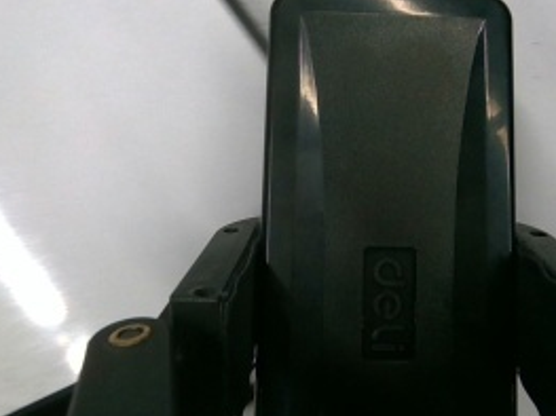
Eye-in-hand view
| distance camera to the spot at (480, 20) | 0.078 m |
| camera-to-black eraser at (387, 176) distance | 0.076 m |
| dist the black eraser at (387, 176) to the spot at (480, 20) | 0.033 m |
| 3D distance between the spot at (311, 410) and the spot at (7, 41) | 0.112 m |
